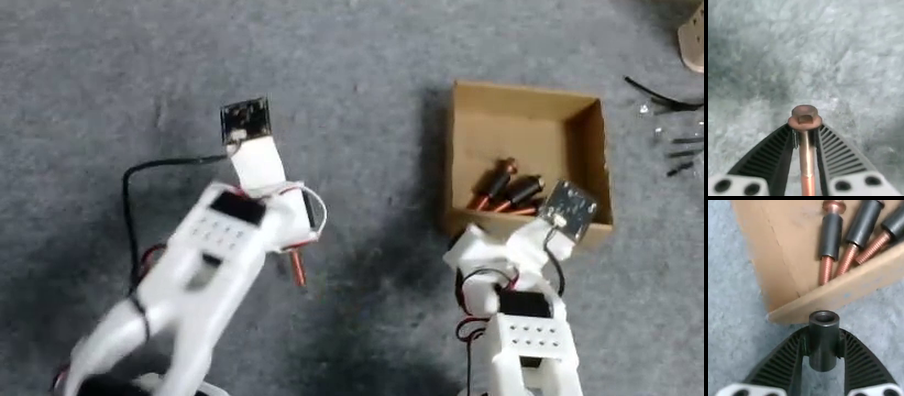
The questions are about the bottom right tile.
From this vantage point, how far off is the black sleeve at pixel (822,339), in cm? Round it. About 11 centimetres from the camera.
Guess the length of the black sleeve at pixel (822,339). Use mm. Best guess, 39 millimetres.
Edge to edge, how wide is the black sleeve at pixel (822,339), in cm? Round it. The black sleeve at pixel (822,339): about 2 centimetres.
